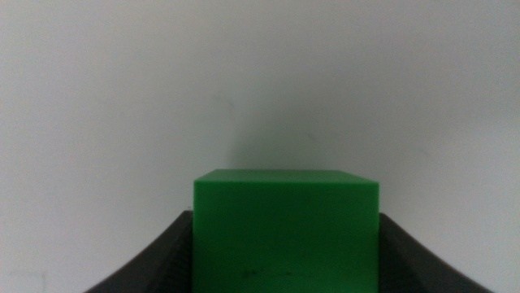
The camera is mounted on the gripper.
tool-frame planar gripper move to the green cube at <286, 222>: 0.00 metres right, 0.02 metres up
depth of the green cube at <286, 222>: 0.10 metres
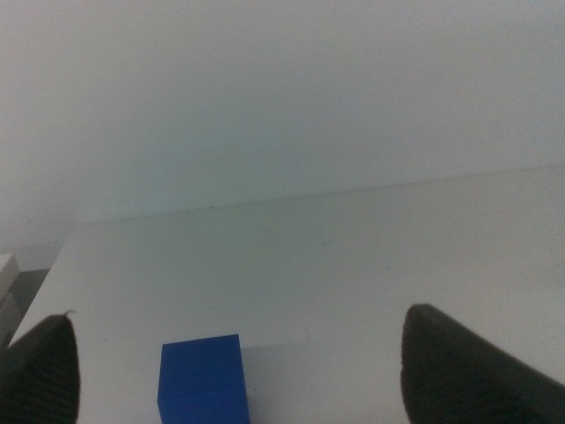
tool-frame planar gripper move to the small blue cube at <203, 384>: 0.02 metres left, 0.14 metres down
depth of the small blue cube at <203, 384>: 0.31 metres
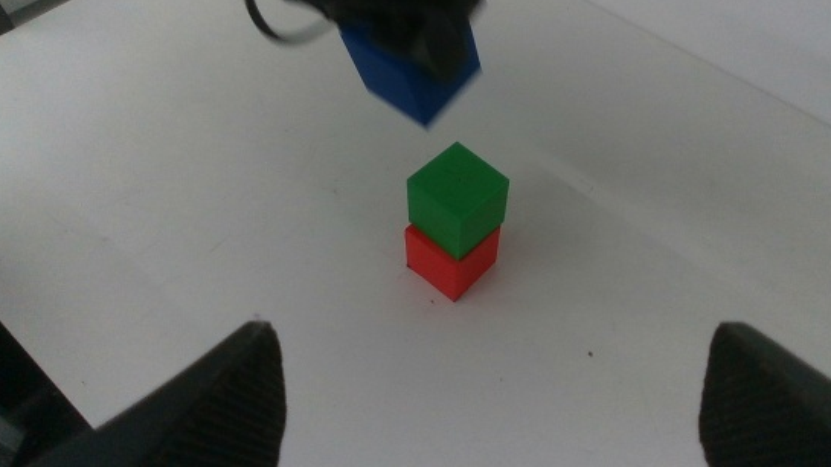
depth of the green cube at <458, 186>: 0.45 metres
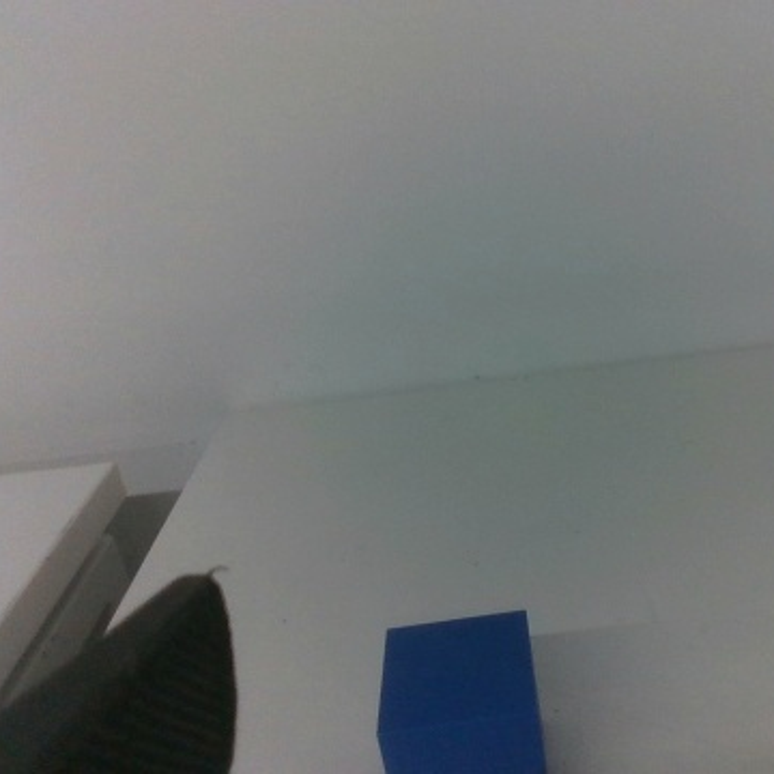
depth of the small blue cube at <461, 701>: 0.31 metres
